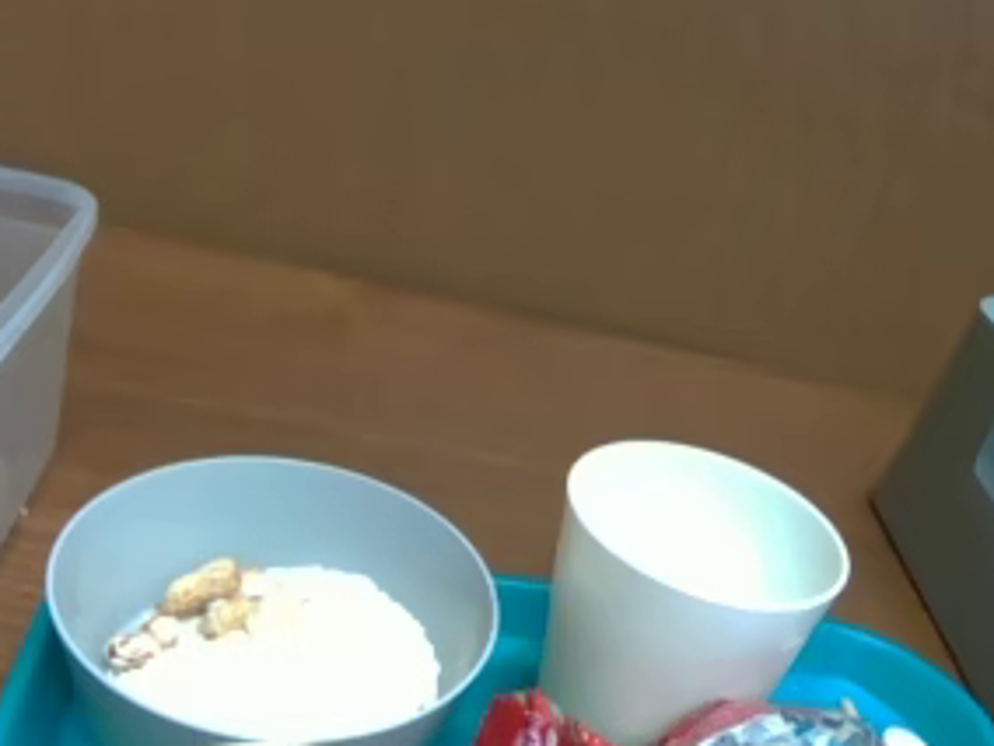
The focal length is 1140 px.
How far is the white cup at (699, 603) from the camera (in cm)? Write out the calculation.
True size ≈ 6.5 cm
Endpoints: (556, 581), (815, 621)
Apparent size = √((815 − 556)² + (621 − 581)²) = 262 px
Distance = focal length × true size ÷ apparent size = 1140 × 6.5 ÷ 262 = 28.3 cm
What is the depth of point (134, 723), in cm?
25.7
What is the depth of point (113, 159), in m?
0.578
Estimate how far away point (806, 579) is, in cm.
30.7
